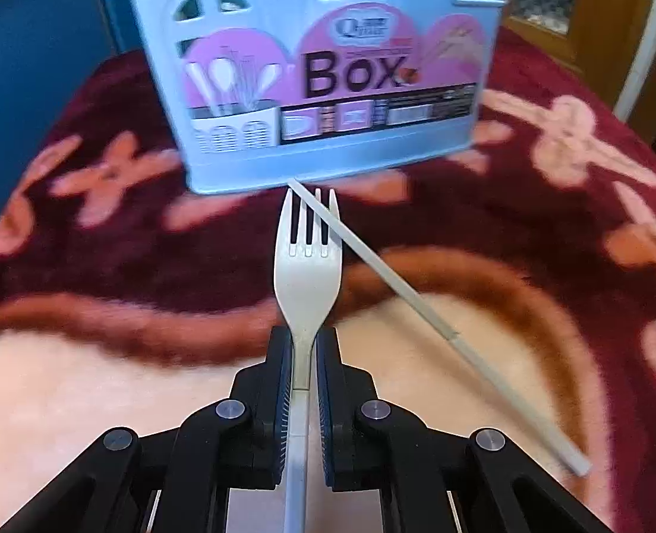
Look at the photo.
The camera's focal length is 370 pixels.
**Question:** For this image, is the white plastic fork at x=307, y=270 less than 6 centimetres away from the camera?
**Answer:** no

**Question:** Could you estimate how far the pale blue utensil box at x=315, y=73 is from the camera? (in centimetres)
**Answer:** 15 centimetres

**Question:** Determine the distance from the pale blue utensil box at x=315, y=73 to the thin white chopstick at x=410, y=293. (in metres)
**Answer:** 0.11 metres

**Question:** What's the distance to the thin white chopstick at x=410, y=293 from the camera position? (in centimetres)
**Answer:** 15 centimetres

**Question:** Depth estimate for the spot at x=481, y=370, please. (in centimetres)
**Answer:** 14 centimetres

